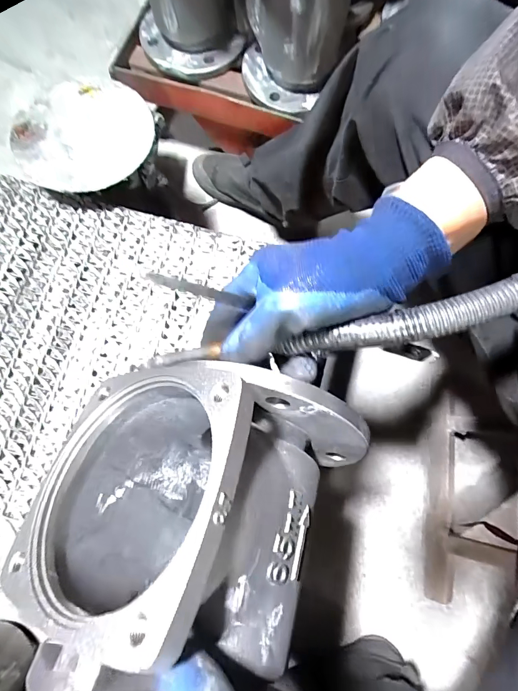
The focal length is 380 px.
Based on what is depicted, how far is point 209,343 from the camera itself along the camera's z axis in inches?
11.44

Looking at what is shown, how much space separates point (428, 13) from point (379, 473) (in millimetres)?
543

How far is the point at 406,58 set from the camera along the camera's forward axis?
0.277m

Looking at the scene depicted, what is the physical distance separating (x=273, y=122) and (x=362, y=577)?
0.696 metres

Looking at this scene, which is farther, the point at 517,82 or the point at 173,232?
the point at 173,232

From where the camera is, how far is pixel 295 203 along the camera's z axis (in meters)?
0.499

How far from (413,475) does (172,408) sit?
456 millimetres

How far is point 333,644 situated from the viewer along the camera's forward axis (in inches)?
20.63

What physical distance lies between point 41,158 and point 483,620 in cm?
83.2

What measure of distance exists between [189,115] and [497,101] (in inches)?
22.39

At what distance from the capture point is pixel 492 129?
0.677ft

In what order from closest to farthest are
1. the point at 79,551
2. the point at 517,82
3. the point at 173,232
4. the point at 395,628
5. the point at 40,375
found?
1. the point at 517,82
2. the point at 79,551
3. the point at 40,375
4. the point at 173,232
5. the point at 395,628

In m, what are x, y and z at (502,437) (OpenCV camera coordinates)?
(0.321, 0.121, 0.509)

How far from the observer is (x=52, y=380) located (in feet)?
1.400

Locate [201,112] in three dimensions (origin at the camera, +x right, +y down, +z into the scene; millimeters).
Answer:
(-94, -380, 625)

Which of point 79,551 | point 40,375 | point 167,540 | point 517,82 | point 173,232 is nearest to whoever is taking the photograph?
point 517,82

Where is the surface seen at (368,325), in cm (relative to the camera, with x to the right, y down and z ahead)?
(6.7, -1.2, 23.6)

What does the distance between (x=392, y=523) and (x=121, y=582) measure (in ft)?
1.446

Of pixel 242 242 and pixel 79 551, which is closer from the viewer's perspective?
pixel 79 551

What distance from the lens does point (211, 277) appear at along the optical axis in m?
0.462

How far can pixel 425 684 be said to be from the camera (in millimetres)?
521

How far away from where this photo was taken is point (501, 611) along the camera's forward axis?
0.543 metres

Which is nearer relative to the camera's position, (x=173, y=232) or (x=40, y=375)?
(x=40, y=375)
